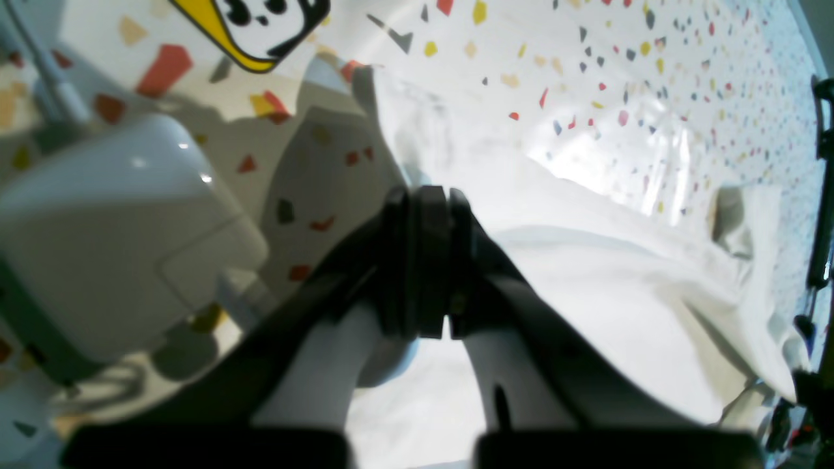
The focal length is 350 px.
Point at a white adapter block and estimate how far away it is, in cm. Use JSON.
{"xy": [111, 241], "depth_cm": 9.4}
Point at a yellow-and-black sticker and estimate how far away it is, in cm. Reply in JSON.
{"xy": [260, 26], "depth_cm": 13.4}
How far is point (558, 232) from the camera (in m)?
0.216
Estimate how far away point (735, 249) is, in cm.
37.6
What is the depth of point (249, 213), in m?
0.137
